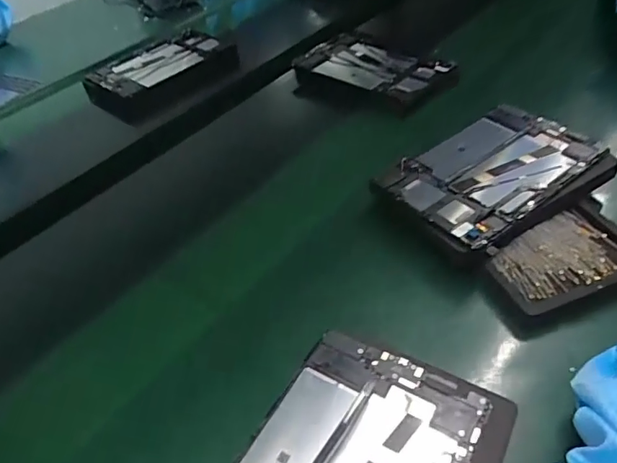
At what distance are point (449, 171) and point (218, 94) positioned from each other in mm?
502

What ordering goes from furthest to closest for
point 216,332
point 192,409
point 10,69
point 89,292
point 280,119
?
point 10,69, point 280,119, point 89,292, point 216,332, point 192,409

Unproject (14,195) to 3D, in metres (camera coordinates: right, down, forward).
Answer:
(-0.721, -0.089, 1.245)

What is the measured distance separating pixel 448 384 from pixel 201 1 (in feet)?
3.72

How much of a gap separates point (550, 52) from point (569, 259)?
511 mm

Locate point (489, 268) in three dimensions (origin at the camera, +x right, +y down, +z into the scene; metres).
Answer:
(0.174, 0.036, 0.490)

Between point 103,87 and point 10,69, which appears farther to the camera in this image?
point 10,69

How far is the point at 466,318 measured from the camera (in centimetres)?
50.0

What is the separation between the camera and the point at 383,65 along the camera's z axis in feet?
2.77

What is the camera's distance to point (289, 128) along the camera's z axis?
2.779 ft

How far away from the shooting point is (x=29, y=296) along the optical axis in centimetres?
67.8

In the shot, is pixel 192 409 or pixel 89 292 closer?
pixel 192 409

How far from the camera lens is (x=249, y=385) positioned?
19.24 inches

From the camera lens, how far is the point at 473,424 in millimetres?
383

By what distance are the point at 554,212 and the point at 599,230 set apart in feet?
0.15

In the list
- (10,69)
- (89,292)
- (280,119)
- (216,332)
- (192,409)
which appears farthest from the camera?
(10,69)

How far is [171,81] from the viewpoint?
2.840ft

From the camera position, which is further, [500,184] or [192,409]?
[500,184]

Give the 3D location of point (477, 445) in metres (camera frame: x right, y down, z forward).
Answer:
(0.125, 0.158, 0.375)

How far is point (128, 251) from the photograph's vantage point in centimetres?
72.9

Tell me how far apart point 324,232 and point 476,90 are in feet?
1.33

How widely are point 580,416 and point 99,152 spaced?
1089mm

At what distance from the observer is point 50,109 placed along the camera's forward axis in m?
1.02
